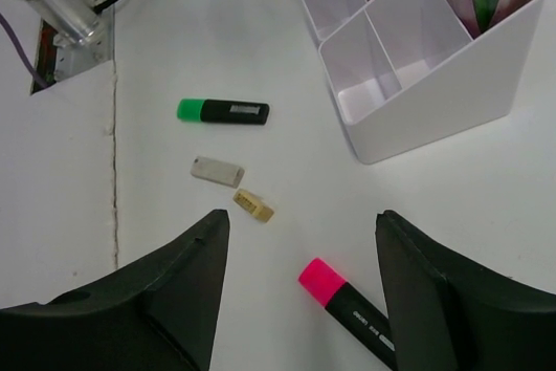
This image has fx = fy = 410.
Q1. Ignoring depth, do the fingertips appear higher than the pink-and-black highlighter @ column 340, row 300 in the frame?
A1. Yes.

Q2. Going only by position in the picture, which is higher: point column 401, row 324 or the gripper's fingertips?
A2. The gripper's fingertips are higher in the picture.

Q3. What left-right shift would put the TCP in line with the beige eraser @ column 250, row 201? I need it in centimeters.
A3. Roughly 4.7 cm to the left for the beige eraser @ column 250, row 201.

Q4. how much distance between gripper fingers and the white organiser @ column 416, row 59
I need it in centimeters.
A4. 30.6 cm, roughly.

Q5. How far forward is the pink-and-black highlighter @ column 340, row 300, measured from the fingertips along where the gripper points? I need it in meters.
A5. 0.045 m in the pointing direction.

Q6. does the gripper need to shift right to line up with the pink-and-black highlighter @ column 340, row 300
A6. yes

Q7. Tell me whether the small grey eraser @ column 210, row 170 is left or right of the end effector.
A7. Going by the photo, left.

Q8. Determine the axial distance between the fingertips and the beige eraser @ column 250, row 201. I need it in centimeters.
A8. Roughly 13.5 cm ahead of the tips.

